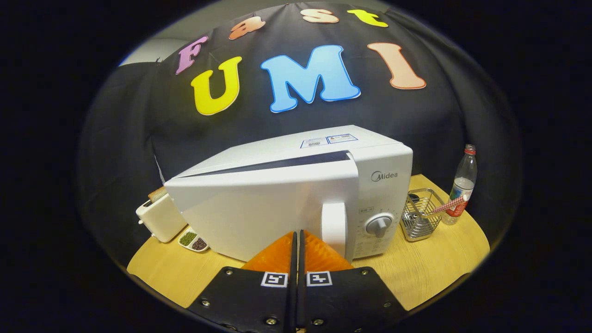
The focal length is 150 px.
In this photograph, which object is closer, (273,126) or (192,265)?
(192,265)

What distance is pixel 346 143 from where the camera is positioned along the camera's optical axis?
0.185 meters

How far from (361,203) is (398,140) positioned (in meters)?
0.444

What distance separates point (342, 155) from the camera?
15.7 centimetres

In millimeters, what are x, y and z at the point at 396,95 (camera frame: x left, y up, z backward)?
(-353, 325, -401)

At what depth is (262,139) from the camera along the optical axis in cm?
60.2

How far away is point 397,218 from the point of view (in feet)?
0.559

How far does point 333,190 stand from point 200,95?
0.814 meters

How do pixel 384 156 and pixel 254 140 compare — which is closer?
pixel 384 156

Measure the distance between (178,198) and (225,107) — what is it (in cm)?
54.4

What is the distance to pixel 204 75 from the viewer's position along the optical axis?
0.497 m

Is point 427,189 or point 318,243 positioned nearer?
point 318,243

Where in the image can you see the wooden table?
(430, 273)

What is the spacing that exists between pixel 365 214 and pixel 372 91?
20.08 inches

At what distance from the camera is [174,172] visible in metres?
0.667

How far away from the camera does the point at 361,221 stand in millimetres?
177

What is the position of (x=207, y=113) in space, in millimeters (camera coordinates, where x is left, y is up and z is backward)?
(439, 324, -572)

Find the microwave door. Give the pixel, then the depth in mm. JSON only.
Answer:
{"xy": [259, 210], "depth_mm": 156}

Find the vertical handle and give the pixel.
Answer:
(334,226)

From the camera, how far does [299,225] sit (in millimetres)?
155
